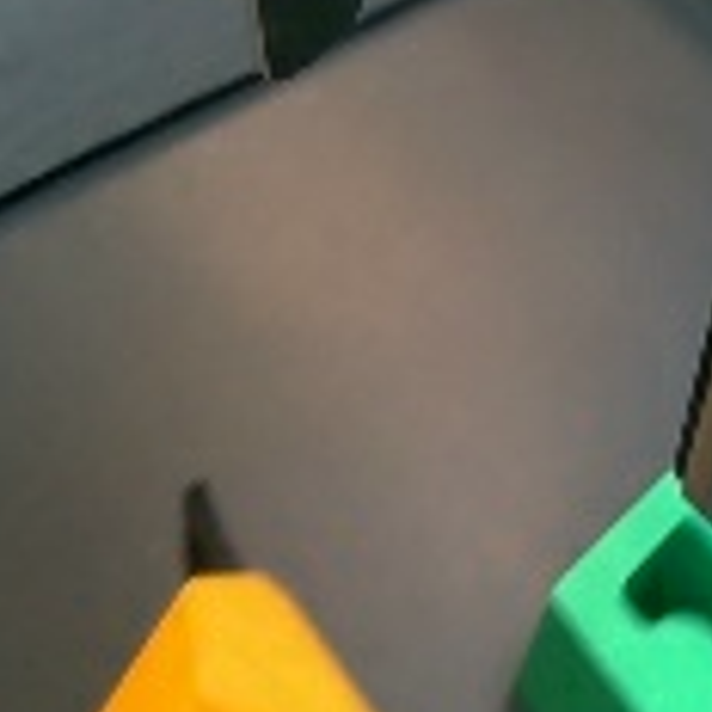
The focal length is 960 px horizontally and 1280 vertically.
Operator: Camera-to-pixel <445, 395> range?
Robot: 38.3 cm
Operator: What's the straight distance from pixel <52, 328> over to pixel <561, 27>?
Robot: 29.8 cm
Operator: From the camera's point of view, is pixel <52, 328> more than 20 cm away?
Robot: yes
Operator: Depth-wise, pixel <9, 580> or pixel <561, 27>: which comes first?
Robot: pixel <9, 580>
